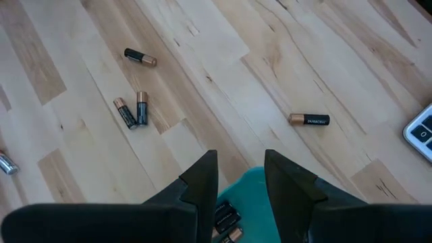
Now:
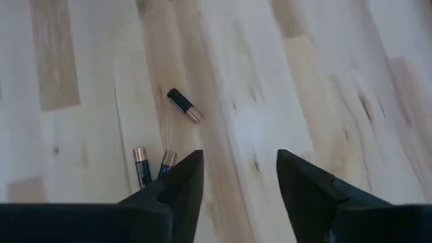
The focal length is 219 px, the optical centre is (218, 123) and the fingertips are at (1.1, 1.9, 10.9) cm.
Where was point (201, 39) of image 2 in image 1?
[137, 7]
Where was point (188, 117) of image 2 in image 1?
[146, 65]
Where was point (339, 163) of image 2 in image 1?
[274, 51]
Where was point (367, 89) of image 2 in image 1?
out of view
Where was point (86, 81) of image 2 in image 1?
[64, 71]
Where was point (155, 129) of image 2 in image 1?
[125, 82]
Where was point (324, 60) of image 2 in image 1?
out of view
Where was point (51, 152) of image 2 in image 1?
[58, 129]
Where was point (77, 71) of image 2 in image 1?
[56, 67]
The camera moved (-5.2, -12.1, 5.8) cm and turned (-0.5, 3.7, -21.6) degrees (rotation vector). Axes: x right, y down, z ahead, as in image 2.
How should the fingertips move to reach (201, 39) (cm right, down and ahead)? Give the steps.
Same point in image 1: (137, 7)
Lens distortion: small
Corrected for the turn = (137, 7) rotated by (0.5, -3.7, 21.6) degrees = (171, -23)
Disparity in y = -23 − 39 = -62 px
Pixels from centre = -23 − 123 = -146 px
Depth = (focal length × move down − pixels from centre × move ahead) / disparity = (219 × (-12.1) − (-146) × 5.8) / (-62) = (-2649.9 − (-846.8)) / (-62) = -1803.1 / (-62) = 29.1 cm
Right of the camera = (x − centre x) × depth / focal length = (201 − 218) × 29.1 / 219 = -2.3 cm
Down from the camera = (y − centre y) × depth / focal length = (39 − 123) × 29.1 / 219 = -11.2 cm
Offset = (right, down, depth) − fingertips = (-2.3, -11.2, 29.1) − (1.1, 1.9, 10.9) = (-3.4, -13.1, 18.2) cm
Is that point where the fingertips would close? no
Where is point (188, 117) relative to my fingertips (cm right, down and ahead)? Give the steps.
Same point in image 1: (146, 65)
Lens distortion: small
Corrected for the turn = (146, 65) rotated by (0.5, -3.7, 21.6) degrees = (158, 36)
Disparity in y = 36 − 117 = -81 px
Pixels from centre = 36 − 123 = -87 px
Depth = (focal length × move down − pixels from centre × move ahead) / disparity = (219 × (-12.1) − (-87) × 5.8) / (-81) = (-2649.9 − (-504.6)) / (-81) = -2145.3 / (-81) = 26.5 cm
Right of the camera = (x − centre x) × depth / focal length = (188 − 218) × 26.5 / 219 = -3.6 cm
Down from the camera = (y − centre y) × depth / focal length = (117 − 123) × 26.5 / 219 = -0.7 cm
Offset = (right, down, depth) − fingertips = (-3.6, -0.7, 26.5) − (1.1, 1.9, 10.9) = (-4.7, -2.6, 15.6) cm
Is that point where the fingertips would close? no
